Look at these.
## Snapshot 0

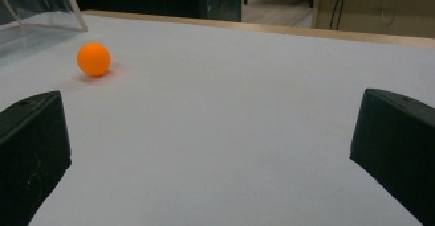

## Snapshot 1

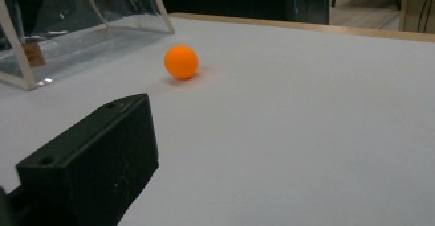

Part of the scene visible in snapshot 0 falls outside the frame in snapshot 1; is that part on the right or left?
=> right
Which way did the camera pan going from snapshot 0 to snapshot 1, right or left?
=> left
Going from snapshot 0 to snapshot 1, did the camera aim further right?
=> no
